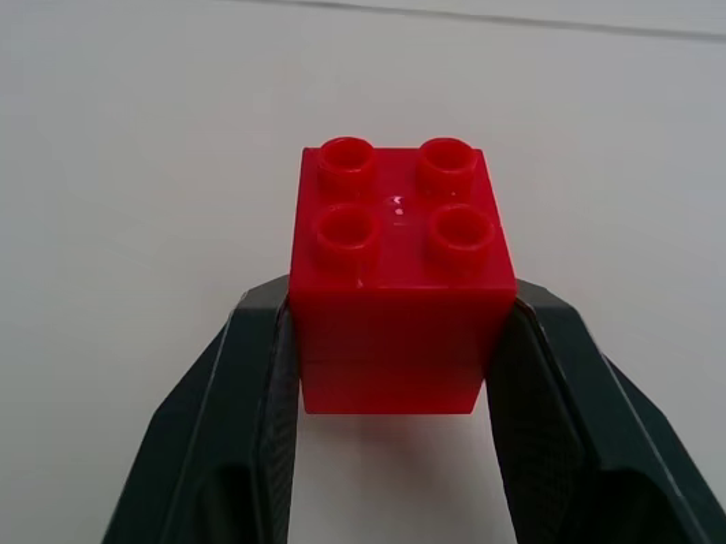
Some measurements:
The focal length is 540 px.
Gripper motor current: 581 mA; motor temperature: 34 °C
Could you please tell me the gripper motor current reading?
The gripper motor current is 581 mA.
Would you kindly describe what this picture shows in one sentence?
A red plastic block with four hollow round studs on top is between two dark gripper fingers, against a plain pale background.
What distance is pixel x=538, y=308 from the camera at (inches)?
3 in
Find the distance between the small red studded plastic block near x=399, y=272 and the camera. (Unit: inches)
3 in
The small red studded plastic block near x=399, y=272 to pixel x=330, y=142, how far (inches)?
1 in
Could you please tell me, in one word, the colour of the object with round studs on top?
Red
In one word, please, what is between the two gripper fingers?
Block
